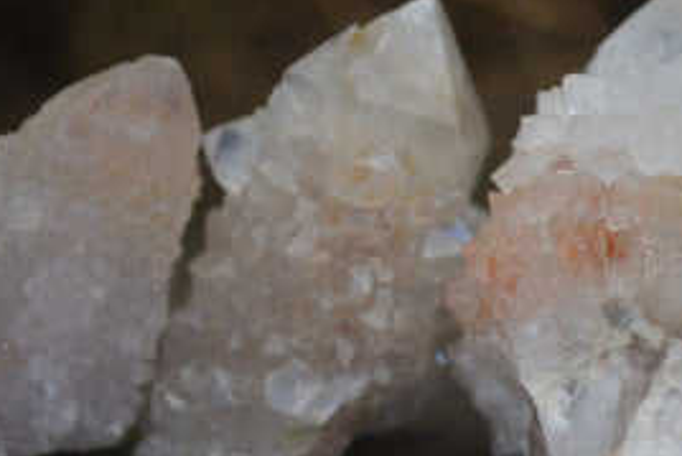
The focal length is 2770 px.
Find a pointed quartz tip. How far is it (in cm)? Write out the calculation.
Location: (380, 80)
Edges: (204, 136), (464, 67)
Size in the image = √((464 − 204)² + (136 − 67)²) = 269 px
Physical size ≈ 2.4 cm
Distance from the camera = focal length × physical size ÷ size in the image = 2770 × 2.4 ÷ 269 = 24.7 cm
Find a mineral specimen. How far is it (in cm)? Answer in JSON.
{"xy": [657, 276], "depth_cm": 24.2}
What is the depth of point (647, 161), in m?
0.241
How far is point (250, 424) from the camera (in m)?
0.254
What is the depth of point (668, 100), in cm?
24.4
